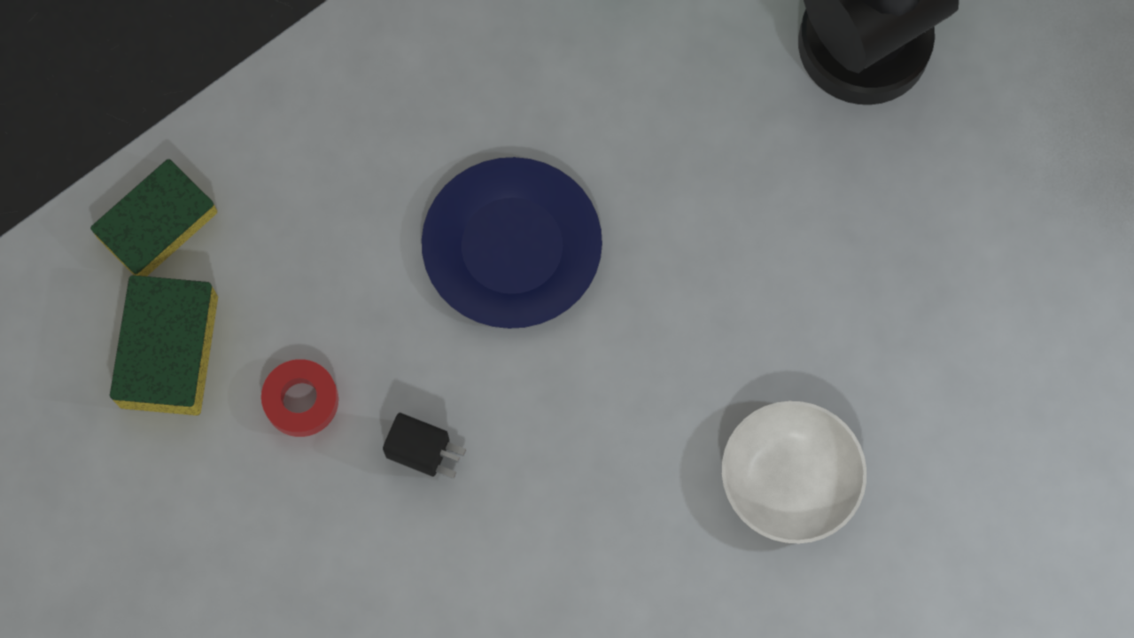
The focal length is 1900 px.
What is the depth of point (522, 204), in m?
1.752
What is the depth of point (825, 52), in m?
1.762
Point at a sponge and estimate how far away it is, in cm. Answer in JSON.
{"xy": [154, 219], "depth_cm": 172.2}
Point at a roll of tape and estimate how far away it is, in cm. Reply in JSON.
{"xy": [287, 380], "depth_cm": 168.8}
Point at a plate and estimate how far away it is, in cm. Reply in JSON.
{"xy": [511, 243], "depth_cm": 174.1}
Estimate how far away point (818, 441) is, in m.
1.685
